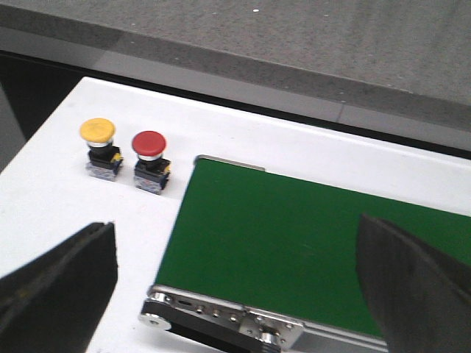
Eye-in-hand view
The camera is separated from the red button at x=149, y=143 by 16 inches.
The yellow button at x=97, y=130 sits 16 inches from the camera.
